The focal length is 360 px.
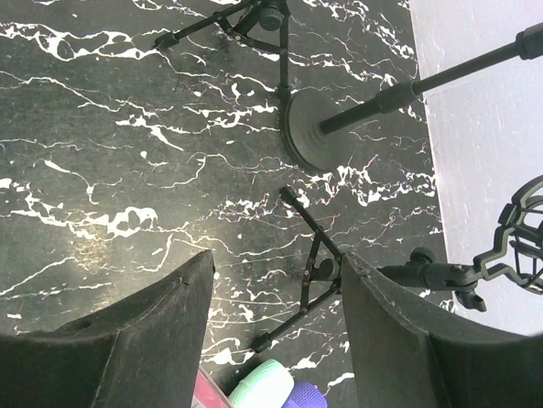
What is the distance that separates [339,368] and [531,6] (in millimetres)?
577

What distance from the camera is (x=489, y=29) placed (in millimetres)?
560

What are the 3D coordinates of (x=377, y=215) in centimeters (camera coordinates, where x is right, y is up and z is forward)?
(15.6, -1.6, 52.4)

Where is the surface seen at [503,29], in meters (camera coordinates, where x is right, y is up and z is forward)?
(0.357, 0.268, 0.545)

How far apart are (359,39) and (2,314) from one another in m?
0.56

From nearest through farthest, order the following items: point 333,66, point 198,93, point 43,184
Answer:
point 43,184
point 198,93
point 333,66

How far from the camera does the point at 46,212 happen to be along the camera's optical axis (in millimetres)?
286

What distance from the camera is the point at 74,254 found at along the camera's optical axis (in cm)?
29.3

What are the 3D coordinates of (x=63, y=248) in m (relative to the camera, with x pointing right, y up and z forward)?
(-0.167, -0.035, 0.289)

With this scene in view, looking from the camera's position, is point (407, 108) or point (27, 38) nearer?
point (27, 38)

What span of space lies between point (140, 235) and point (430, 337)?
30.1 centimetres

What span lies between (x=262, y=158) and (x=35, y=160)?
0.722ft

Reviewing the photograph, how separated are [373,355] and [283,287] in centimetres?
31.6

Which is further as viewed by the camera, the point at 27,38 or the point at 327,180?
the point at 327,180

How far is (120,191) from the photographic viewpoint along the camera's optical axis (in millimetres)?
321

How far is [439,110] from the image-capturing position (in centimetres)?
62.7

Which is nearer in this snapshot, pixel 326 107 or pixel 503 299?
pixel 326 107

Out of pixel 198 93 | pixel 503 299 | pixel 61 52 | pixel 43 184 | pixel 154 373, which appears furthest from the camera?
pixel 503 299

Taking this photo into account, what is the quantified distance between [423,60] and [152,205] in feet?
1.84

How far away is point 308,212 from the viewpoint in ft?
1.46

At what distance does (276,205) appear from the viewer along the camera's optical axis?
0.42 meters

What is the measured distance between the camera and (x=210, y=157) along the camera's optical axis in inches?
14.86

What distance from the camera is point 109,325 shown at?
2.93 inches
